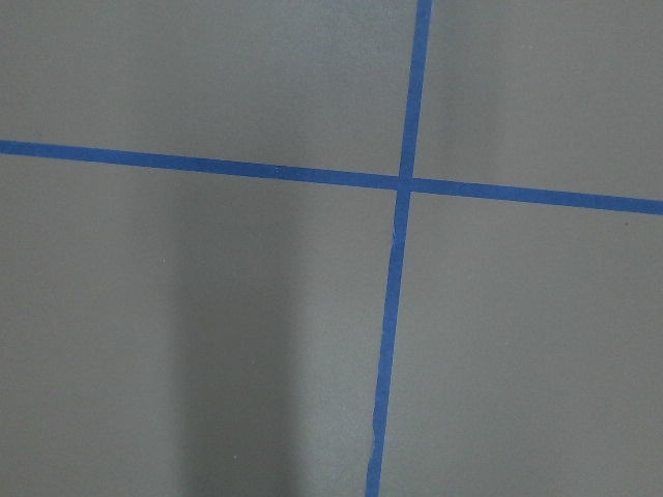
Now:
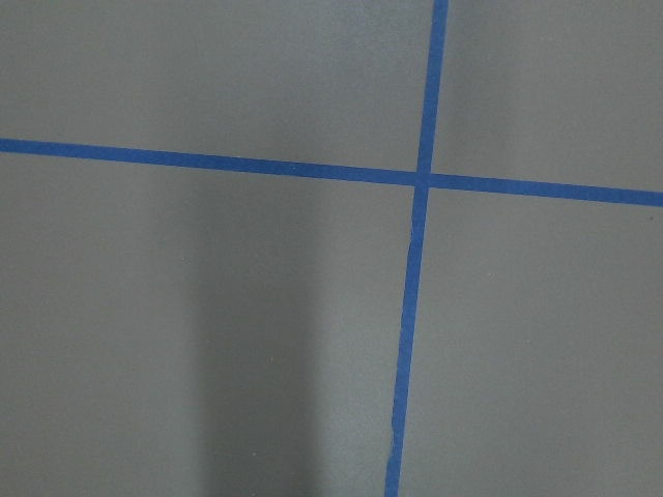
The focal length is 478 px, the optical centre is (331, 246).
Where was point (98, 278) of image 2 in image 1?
[79, 280]
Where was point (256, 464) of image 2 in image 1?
[237, 467]
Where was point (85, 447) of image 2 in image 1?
[64, 451]
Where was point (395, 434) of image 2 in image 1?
[376, 436]
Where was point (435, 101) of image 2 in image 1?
[417, 107]
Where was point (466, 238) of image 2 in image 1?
[447, 242]
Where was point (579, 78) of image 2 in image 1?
[558, 86]
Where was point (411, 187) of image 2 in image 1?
[394, 192]
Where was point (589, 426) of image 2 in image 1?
[566, 427]
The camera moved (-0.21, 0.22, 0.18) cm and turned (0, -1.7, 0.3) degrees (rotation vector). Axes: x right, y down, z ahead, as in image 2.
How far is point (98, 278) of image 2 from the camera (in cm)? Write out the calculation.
Match in image 1: (79, 280)
Lens distortion: small
With the camera's turn undone = (79, 280) rotated by (0, 1.7, -0.3) degrees = (97, 281)
Disparity in y = 281 - 278 = 3 px, too small to triangulate
Depth ≈ 36.8 cm
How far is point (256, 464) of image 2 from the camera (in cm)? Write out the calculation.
Match in image 1: (237, 467)
Lens distortion: small
With the camera's turn undone = (237, 467) rotated by (0, 1.7, -0.3) degrees = (253, 466)
Disparity in x = 253 - 256 = -3 px, too small to triangulate
Depth ≈ 36.9 cm
